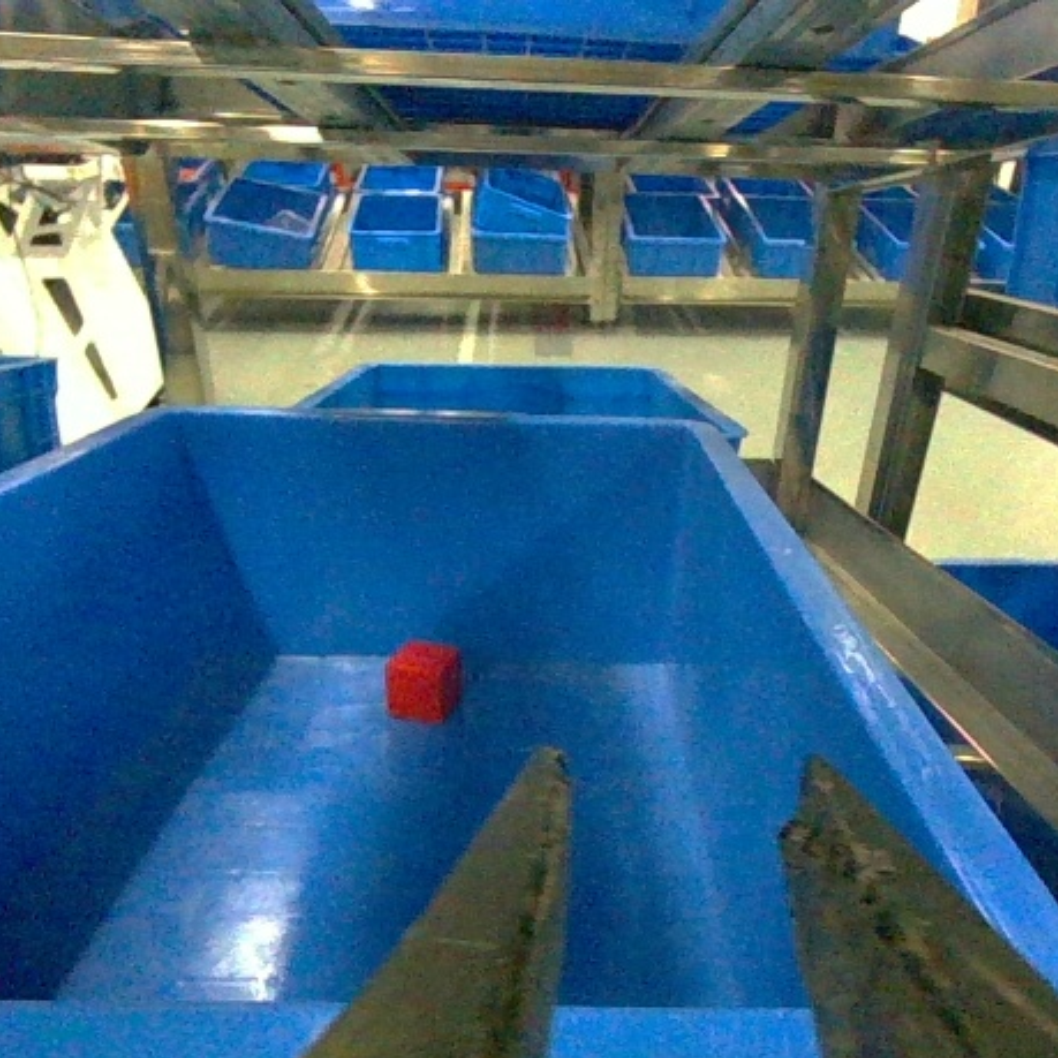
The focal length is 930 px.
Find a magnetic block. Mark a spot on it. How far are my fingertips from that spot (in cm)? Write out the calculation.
Where the fingertips would meet: pixel (674, 784), depth ≈ 10.1 cm
Magnetic block: pixel (420, 678), depth ≈ 54.5 cm
Forward = object depth - fingertip depth = 54.5 - 10.1 = 44.4 cm
Right of the fingertips ≈ -11.0 cm
Down from the fingertips ≈ 3.8 cm
Straight-line distance = √(forward² + right² + down²) = √(44.4² + (-11.0)² + 3.8²) = 45.9 cm
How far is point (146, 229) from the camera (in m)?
0.892
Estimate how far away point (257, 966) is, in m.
0.383
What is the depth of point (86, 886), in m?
0.417
